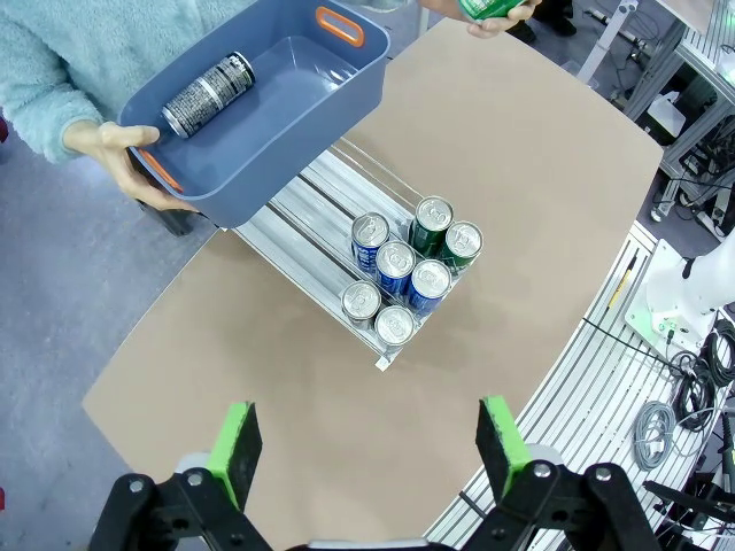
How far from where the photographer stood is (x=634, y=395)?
751 mm

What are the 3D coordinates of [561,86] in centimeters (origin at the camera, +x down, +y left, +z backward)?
(-42.5, -42.2, -78.0)

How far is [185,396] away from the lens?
62.5cm

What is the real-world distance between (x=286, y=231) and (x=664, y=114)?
190.7 centimetres

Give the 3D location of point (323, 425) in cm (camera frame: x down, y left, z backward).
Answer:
(22.9, 7.3, -61.7)

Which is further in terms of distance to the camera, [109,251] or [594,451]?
[109,251]

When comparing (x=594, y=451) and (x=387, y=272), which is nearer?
(x=387, y=272)

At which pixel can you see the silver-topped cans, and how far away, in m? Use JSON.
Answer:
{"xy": [396, 270], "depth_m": 0.528}

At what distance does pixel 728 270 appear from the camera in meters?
0.54

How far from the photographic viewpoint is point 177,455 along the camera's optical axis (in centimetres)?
60.0

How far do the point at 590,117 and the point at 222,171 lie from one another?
75.4cm

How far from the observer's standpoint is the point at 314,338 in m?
0.65

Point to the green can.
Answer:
(492,7)

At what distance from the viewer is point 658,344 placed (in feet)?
2.50

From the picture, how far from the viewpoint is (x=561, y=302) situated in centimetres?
66.4

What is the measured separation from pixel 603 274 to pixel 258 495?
27.90 inches

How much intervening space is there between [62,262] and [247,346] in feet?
5.25

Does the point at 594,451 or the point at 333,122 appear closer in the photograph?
the point at 333,122

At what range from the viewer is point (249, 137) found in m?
0.46
